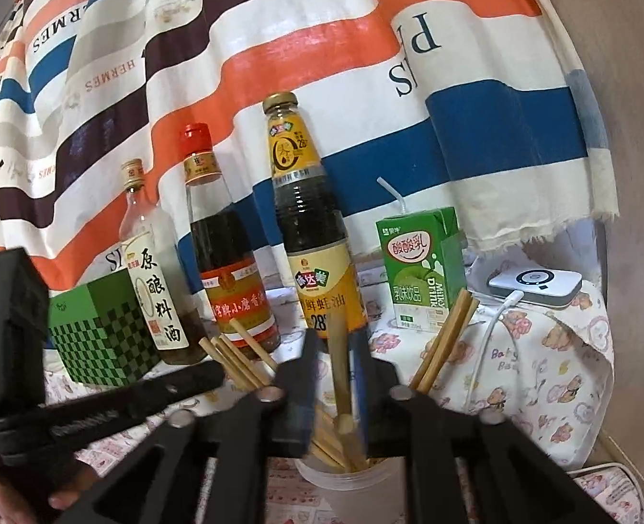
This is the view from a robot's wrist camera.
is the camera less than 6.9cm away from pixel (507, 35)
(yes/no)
no

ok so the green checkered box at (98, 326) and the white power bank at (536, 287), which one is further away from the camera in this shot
the green checkered box

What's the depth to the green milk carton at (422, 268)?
24cm

